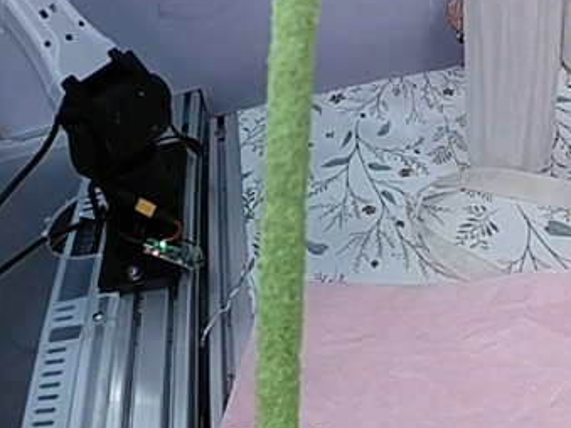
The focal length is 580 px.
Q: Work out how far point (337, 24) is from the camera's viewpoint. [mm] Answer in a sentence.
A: Point (337, 24) is at a depth of 652 millimetres.
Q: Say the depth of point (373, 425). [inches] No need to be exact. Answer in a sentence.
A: From the lens, point (373, 425) is about 13 inches away.
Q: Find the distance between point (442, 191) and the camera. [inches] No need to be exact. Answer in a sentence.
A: Looking through the camera, point (442, 191) is about 19 inches away.
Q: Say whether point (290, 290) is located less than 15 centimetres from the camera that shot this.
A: Yes.
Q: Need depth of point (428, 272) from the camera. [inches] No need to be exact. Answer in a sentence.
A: The range from the camera to point (428, 272) is 17 inches.
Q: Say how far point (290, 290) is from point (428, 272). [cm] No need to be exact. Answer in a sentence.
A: The actual distance between point (290, 290) and point (428, 272) is close to 36 centimetres.
